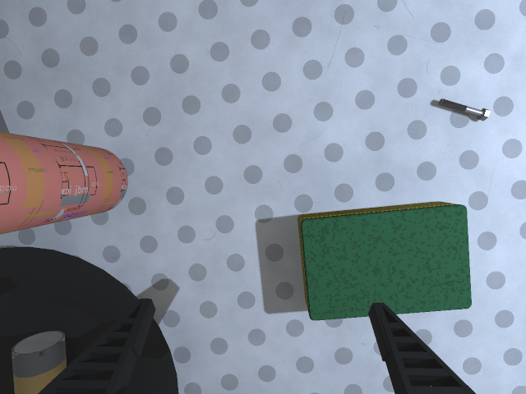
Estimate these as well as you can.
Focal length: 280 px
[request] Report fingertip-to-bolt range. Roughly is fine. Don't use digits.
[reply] Twenty-one centimetres.
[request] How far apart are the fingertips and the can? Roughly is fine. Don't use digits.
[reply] Thirteen centimetres.
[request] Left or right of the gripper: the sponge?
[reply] Right.
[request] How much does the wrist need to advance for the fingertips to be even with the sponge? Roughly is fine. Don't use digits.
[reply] Six centimetres.
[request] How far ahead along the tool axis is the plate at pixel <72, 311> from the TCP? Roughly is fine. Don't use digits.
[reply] Five centimetres.
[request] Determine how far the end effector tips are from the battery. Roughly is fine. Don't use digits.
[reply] Twenty centimetres.
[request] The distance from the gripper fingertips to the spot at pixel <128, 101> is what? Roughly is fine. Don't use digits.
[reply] Nineteen centimetres.
